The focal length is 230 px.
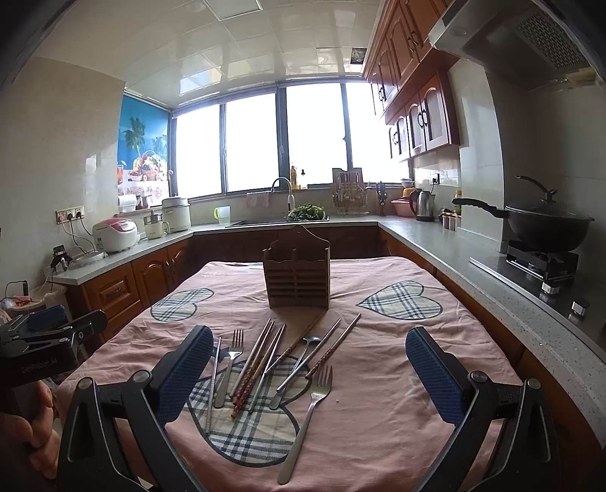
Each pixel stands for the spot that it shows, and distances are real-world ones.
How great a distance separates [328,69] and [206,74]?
1.163 meters

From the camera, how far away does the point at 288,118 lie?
2085 mm

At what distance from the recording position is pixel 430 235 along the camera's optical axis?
101.3cm

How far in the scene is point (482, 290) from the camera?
0.402 meters

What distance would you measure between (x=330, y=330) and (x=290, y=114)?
233.4cm

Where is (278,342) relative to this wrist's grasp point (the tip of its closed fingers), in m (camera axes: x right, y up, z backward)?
(-0.053, -0.110, -0.263)

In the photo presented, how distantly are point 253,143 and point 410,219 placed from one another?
5.630 feet

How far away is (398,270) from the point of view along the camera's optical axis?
705 mm

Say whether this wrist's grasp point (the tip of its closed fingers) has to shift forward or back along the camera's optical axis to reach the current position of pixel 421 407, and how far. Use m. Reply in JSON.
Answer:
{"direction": "forward", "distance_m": 0.092}

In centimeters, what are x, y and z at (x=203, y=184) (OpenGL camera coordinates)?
(-116.1, 84.2, -231.9)

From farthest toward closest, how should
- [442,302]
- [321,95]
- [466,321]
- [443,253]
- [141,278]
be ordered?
[321,95], [141,278], [443,253], [442,302], [466,321]

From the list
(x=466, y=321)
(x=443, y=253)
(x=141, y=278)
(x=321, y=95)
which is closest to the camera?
(x=466, y=321)

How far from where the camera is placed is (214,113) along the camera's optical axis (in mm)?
2085

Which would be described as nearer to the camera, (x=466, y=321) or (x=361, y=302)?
(x=466, y=321)

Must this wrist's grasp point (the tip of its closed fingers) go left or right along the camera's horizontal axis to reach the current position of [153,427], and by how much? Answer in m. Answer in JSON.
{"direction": "left", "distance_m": 0.043}

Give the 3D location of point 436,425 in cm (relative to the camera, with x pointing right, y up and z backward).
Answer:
(14.9, -19.3, -19.0)

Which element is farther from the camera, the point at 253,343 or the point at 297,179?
the point at 297,179

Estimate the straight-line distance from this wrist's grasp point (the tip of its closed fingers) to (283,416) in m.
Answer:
0.195

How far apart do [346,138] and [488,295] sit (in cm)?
213.3

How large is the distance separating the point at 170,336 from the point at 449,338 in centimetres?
54.2

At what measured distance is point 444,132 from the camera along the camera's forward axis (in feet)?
2.911

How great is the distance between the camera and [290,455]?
0.183 meters

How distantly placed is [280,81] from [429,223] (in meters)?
2.023

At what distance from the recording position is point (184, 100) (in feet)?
6.385

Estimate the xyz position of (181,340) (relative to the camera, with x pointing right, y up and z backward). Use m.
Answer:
(-0.247, -0.158, -0.387)

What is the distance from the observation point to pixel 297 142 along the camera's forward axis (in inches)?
84.58

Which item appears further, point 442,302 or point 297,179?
point 297,179
